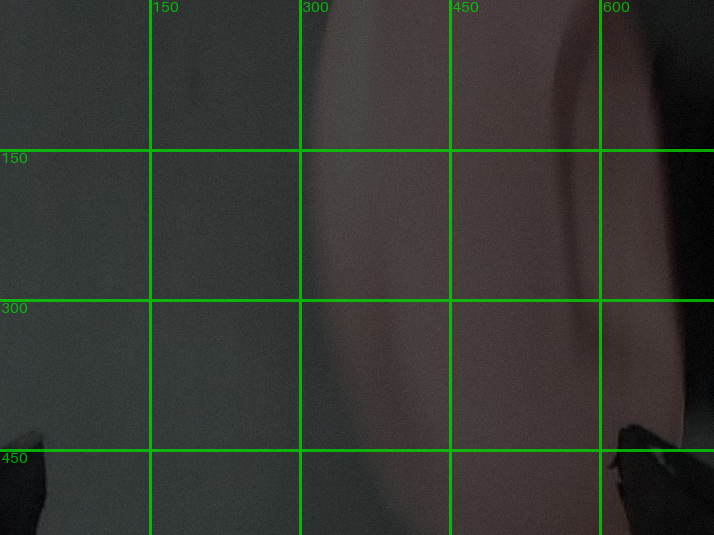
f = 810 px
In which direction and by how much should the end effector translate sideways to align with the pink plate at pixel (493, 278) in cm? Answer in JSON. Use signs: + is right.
{"right_cm": 4.4}
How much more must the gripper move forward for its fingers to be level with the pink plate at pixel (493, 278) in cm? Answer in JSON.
{"result_cm": 11.0}
